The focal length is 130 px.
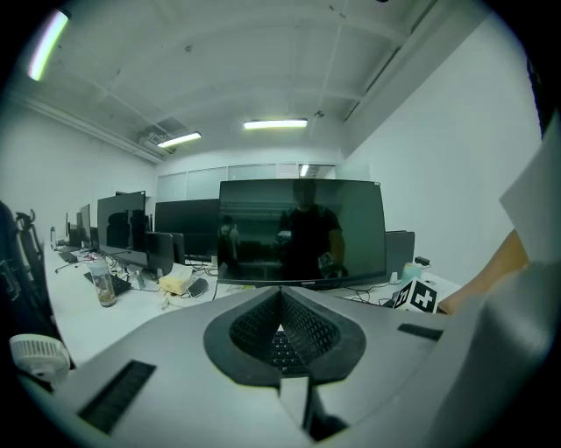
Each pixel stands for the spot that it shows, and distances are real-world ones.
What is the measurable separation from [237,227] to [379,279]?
68.3 centimetres

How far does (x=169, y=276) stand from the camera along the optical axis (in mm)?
480

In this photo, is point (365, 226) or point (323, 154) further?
point (323, 154)

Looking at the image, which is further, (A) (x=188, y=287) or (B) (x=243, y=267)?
(A) (x=188, y=287)

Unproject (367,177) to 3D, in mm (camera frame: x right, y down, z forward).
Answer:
(1669, -891, 2268)

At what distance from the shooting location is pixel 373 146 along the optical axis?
77.46 inches

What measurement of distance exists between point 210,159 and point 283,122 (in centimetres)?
213.9

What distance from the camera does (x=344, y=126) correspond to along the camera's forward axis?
9.932 ft

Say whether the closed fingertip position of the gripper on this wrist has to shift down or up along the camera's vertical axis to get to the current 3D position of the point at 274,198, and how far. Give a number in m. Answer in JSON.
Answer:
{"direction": "up", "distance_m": 0.136}

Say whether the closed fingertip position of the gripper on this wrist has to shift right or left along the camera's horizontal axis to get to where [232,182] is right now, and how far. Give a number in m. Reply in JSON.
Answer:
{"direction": "left", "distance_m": 0.186}

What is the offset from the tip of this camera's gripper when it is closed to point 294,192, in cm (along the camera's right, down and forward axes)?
(3.3, -15.8, 33.8)

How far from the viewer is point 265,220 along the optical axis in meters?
0.436

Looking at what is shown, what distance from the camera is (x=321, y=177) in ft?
10.672

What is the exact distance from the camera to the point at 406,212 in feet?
4.720

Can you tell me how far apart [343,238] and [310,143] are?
3389 millimetres

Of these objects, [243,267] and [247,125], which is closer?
[243,267]

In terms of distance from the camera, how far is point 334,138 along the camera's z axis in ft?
10.014

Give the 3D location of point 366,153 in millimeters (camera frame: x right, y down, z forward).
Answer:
(1677, -1375, 2207)

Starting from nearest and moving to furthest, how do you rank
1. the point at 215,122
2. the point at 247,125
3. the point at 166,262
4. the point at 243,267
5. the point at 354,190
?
the point at 243,267
the point at 354,190
the point at 166,262
the point at 247,125
the point at 215,122

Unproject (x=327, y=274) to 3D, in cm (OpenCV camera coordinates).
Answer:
(15.1, 17.3, 41.5)

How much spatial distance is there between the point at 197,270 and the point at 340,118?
4.523m

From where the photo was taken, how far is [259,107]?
246.5cm

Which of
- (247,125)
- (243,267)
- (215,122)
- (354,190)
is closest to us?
(243,267)

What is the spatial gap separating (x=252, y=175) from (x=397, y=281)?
10.754ft

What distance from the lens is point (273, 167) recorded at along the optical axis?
3127 millimetres

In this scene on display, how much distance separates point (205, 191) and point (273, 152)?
2005 millimetres

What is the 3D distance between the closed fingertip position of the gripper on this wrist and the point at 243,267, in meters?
0.347
